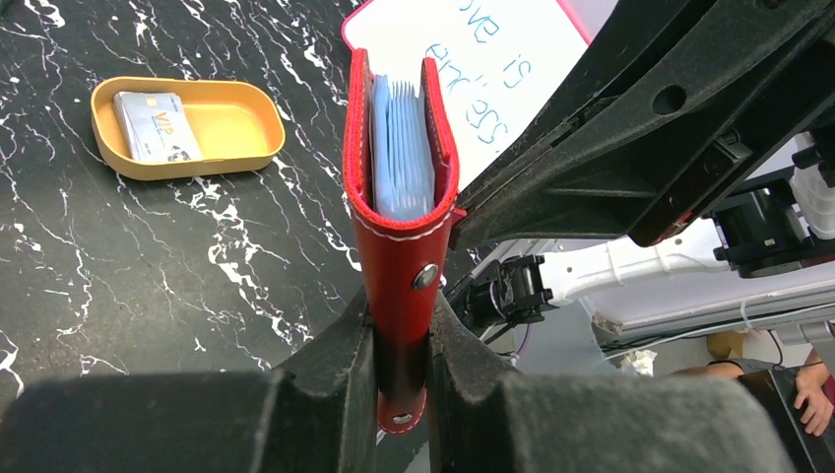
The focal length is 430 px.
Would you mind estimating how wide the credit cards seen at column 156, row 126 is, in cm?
6.5
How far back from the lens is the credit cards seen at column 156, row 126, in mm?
444
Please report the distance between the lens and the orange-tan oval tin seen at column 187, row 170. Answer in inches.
17.9
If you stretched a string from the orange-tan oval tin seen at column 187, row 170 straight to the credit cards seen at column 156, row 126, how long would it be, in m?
0.054
